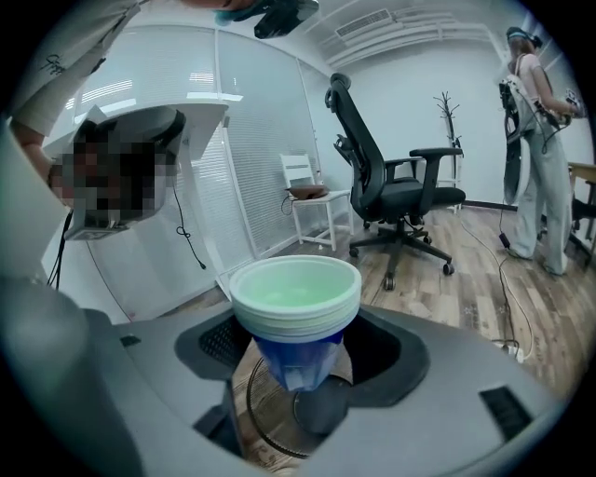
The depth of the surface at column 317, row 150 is 1533 mm.
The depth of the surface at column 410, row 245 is 710 mm.
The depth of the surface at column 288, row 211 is 1345 mm.
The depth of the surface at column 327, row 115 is 1607 mm.
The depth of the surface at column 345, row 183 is 2055 mm.
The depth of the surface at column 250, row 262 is 1109 mm.
